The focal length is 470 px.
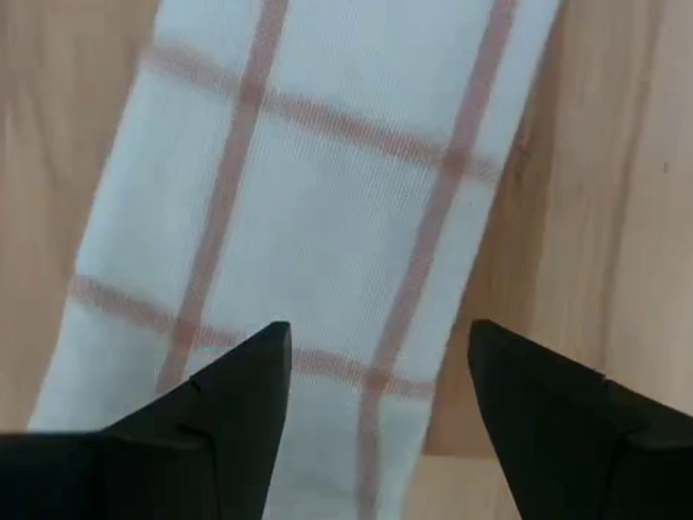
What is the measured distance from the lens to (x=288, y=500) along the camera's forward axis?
15.4 cm

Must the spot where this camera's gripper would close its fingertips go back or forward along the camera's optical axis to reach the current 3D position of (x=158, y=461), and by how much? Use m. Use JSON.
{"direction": "back", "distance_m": 0.066}

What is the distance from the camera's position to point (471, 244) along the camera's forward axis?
151 mm

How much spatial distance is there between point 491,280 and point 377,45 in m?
0.082

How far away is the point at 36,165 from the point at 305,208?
0.078 metres

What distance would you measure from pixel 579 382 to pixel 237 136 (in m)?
0.109

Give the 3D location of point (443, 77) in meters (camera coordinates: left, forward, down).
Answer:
(-0.030, 0.143, -0.056)

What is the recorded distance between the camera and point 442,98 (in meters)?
0.144

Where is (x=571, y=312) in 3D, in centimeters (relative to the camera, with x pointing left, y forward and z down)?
(-7.8, 16.2, 1.8)

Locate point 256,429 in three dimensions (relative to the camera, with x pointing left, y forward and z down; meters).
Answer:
(0.015, 0.077, 0.028)

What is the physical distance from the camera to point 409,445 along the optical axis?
0.515 ft

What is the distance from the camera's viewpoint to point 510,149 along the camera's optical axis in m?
0.149

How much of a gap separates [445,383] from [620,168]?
0.092 metres

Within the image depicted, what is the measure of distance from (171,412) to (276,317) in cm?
8.3

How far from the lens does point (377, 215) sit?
146 mm

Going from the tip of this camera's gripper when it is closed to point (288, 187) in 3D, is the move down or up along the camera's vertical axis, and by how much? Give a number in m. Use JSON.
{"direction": "up", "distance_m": 0.042}

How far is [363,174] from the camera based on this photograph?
0.144 metres

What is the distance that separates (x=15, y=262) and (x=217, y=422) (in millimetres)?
112

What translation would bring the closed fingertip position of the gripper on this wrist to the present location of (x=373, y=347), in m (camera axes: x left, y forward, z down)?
(0.001, 0.041, 0.008)

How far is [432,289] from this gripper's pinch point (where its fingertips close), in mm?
47

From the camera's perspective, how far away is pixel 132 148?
0.135 meters

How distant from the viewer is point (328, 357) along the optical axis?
0.490 ft
